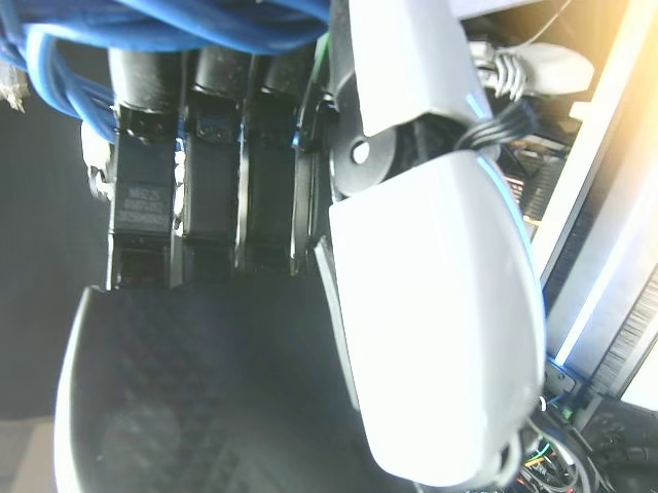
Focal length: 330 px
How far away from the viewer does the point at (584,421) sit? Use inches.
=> The point at (584,421) is at a depth of 13.0 inches.
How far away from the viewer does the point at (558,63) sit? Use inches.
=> The point at (558,63) is at a depth of 30.0 inches.
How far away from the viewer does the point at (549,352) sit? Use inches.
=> The point at (549,352) is at a depth of 15.4 inches.
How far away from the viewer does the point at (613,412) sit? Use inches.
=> The point at (613,412) is at a depth of 12.6 inches.
